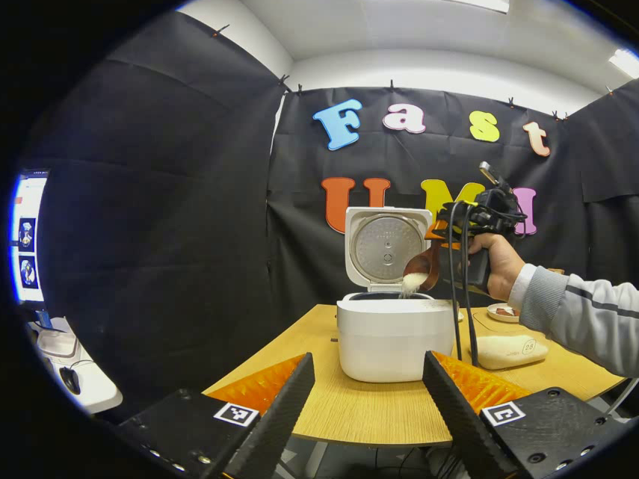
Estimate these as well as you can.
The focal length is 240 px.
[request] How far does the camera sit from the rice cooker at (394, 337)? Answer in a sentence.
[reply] It's about 0.346m away.
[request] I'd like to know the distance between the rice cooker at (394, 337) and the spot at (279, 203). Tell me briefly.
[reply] 0.961m
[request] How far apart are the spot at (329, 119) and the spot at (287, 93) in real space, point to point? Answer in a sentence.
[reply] I get 0.398m.
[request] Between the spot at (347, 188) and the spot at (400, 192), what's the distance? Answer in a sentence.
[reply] It's about 0.263m.
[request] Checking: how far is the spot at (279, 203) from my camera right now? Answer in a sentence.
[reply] The camera is 1.167m from the spot at (279, 203).
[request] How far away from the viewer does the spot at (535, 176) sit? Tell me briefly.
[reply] About 0.905m from the camera.
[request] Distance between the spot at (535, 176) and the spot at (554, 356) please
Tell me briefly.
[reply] 1.193m or so.
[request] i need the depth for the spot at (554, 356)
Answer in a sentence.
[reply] The camera is 0.285m from the spot at (554, 356).
